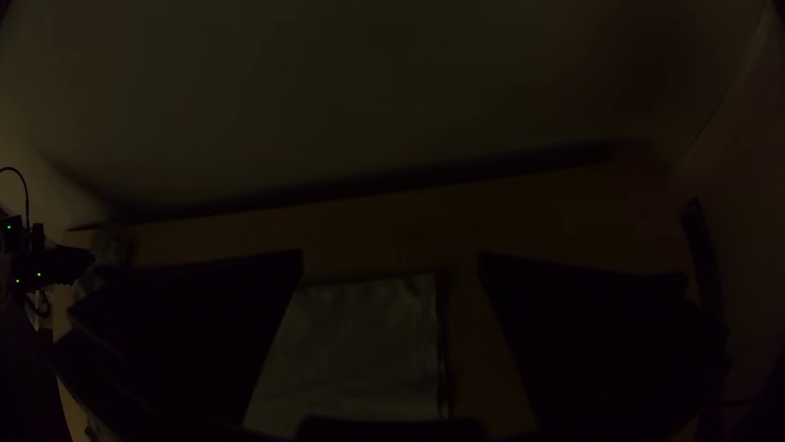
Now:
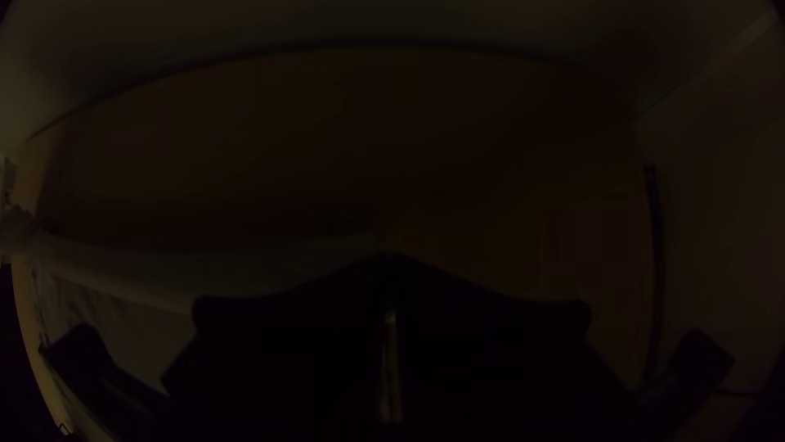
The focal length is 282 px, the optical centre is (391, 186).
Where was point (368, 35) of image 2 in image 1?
[411, 171]
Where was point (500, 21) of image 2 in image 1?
[540, 133]
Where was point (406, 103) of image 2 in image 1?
[459, 250]
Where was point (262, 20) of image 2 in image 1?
[301, 166]
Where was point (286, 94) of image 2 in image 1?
[339, 249]
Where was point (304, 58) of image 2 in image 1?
[351, 207]
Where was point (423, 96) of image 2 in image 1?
[474, 240]
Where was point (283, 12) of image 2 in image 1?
[321, 159]
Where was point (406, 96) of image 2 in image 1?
[458, 242]
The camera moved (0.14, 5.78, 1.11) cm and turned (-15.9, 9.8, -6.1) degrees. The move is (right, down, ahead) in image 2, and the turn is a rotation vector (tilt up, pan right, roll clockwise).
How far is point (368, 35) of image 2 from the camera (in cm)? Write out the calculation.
In image 1: (411, 171)
Lens distortion: too large to triangulate
Estimated depth ≈ 24.2 cm
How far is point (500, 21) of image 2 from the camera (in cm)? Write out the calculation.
In image 1: (540, 133)
Lens distortion: too large to triangulate
Estimated depth ≈ 22.5 cm
